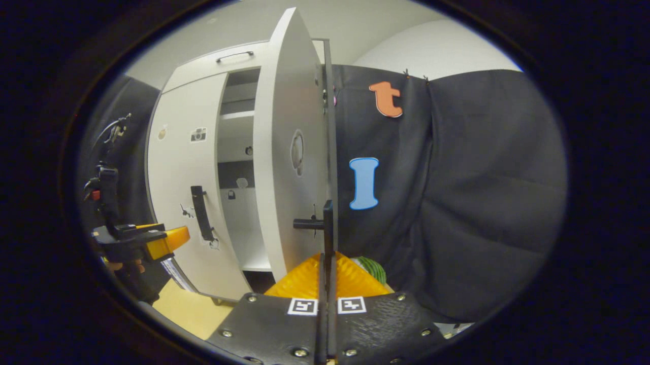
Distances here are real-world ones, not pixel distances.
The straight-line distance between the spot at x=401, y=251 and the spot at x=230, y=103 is 1277 mm.
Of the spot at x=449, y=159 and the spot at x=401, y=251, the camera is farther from the spot at x=401, y=251.
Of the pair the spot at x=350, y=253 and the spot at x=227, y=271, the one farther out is the spot at x=350, y=253.
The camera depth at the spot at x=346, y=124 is 761 mm.
